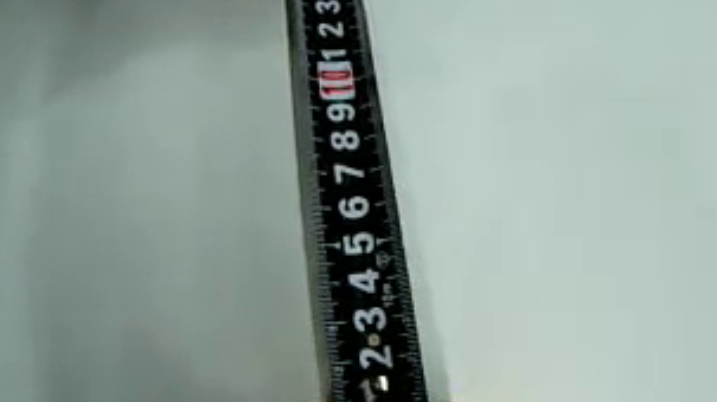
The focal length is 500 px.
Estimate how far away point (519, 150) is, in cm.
15.0
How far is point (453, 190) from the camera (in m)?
0.15
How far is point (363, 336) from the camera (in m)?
0.11
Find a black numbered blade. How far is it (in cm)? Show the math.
Position in the image: (360, 275)
Edges: (304, 199), (391, 186)
Size in the image = √((391 - 304)² + (199 - 186)²) = 88 px
True size ≈ 2.2 cm
Distance from the camera = focal length · true size / size in the image = 500 · 2.2 / 88 = 12.5 cm
